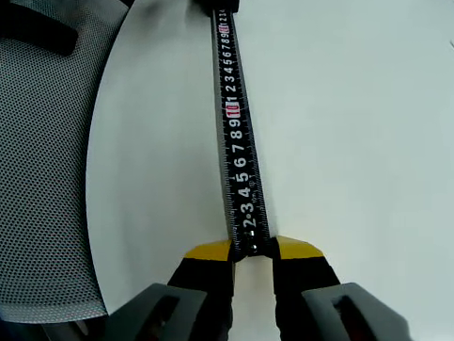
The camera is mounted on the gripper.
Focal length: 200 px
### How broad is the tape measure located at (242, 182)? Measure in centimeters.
~2.3cm.

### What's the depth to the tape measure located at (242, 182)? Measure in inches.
~4.8in.

